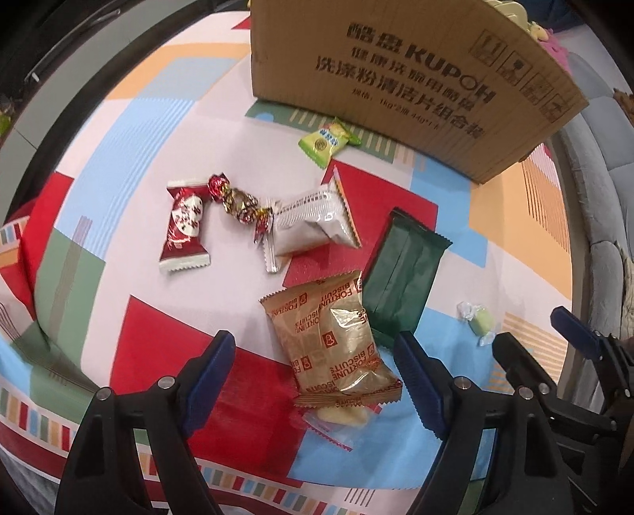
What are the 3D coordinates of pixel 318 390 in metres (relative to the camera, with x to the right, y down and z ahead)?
(0.002, 0.060, 0.111)

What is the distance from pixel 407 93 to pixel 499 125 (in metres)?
0.074

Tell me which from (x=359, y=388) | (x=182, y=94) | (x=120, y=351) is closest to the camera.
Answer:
(x=359, y=388)

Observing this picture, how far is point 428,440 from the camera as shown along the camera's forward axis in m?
0.146

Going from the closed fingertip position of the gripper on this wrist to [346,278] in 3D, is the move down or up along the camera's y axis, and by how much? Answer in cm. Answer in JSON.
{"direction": "up", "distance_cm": 3.1}

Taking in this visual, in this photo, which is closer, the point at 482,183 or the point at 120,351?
the point at 120,351

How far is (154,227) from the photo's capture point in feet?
0.496

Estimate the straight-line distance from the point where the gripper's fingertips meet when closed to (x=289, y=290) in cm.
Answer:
2.7

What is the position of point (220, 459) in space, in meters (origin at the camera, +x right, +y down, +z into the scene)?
(-0.068, 0.138, 0.127)

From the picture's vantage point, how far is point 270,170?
16.9 cm

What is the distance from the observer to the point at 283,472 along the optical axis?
0.130m

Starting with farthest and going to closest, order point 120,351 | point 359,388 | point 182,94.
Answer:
point 182,94
point 120,351
point 359,388

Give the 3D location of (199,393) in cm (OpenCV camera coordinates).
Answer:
(-4.1, 4.4, 7.2)

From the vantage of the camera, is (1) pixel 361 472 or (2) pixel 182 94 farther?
(2) pixel 182 94

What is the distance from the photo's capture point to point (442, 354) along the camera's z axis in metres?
0.160

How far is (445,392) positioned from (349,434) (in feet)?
0.339

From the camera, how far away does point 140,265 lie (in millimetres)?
145

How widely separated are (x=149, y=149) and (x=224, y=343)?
186mm

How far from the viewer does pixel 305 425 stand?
140 mm

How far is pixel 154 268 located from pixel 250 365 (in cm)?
9.6

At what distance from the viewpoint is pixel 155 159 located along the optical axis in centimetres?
16.0

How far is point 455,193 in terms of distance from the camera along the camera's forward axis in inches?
7.35

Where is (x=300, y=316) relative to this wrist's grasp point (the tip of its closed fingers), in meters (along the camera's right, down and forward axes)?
(-0.007, -0.010, -0.007)

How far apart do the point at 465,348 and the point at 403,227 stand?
0.112 m

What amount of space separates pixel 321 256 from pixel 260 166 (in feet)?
0.270

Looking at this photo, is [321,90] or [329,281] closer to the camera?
[329,281]

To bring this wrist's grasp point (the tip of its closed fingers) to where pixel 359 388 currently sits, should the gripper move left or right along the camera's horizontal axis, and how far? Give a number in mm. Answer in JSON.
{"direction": "right", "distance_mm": 23}
